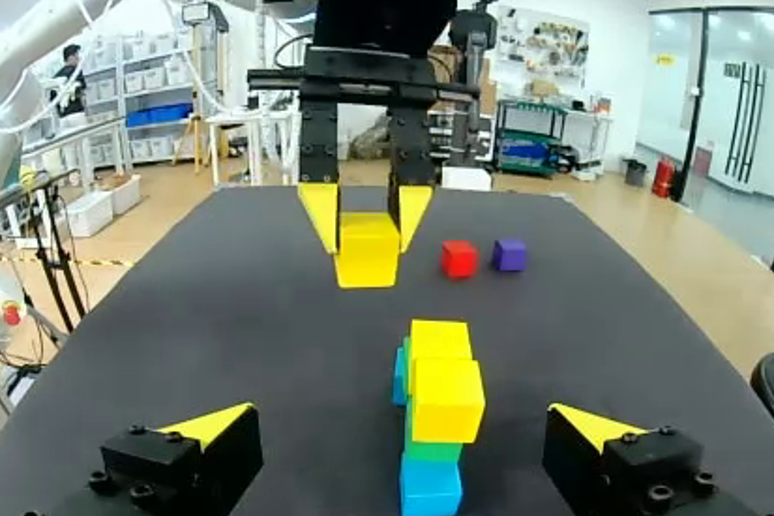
The real width of the yellow cube at 448,398 is roughly 3.1 cm.
The yellow cube at 448,398 has a depth from the camera of 16.6 cm.
